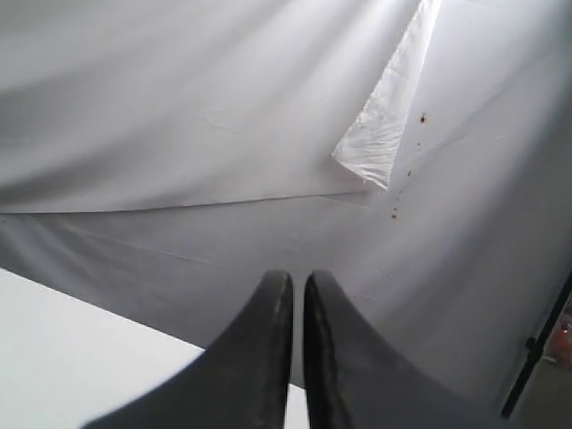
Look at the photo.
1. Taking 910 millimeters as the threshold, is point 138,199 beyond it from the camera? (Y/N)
Y
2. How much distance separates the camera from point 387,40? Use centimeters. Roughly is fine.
roughly 110 centimeters
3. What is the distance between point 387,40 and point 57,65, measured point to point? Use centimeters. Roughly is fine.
roughly 78 centimeters
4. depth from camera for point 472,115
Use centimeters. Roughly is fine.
roughly 115 centimeters
